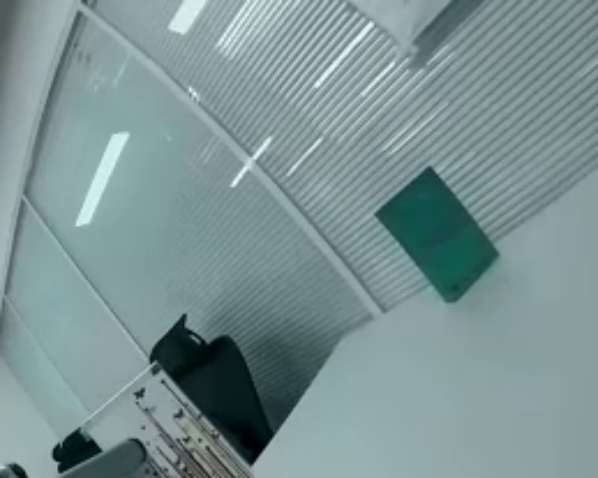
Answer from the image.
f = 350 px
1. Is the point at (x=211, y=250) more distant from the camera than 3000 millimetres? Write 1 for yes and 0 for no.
0
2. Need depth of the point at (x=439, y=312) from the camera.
Approximately 76.4 centimetres.
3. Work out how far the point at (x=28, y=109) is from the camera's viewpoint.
Approximately 147.9 centimetres.
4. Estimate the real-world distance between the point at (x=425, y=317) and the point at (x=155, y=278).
Approximately 112.0 centimetres.
